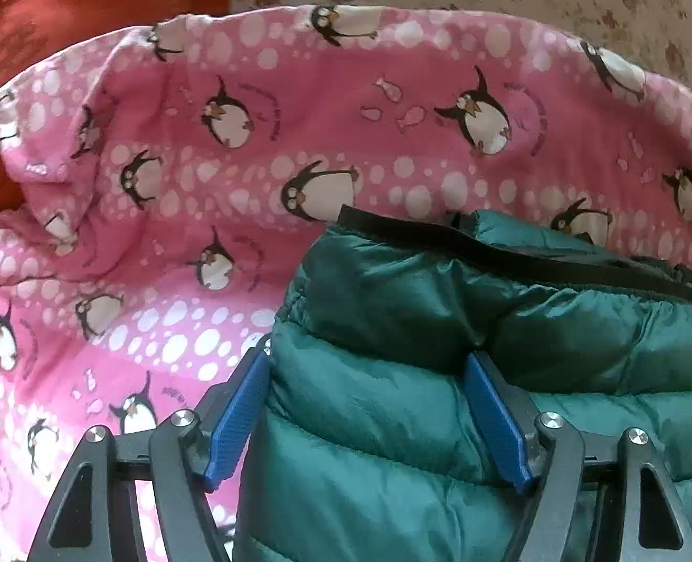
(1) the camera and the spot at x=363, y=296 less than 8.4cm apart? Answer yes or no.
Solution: no
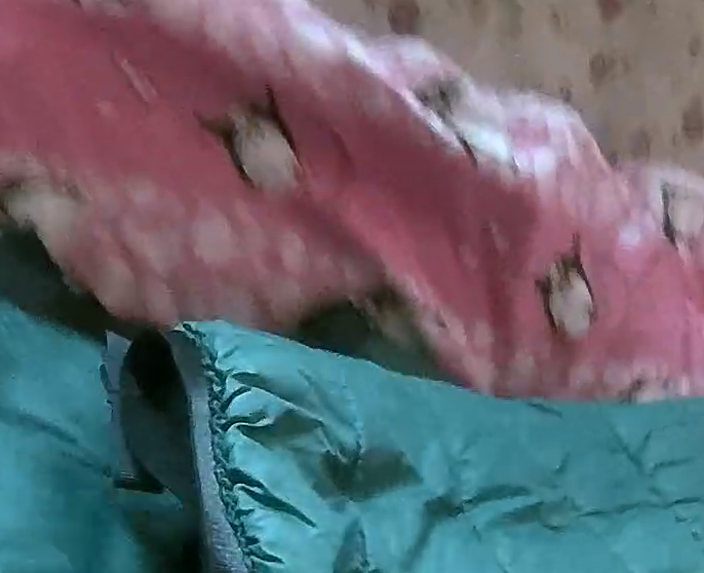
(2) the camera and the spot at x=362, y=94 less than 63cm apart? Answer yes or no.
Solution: yes
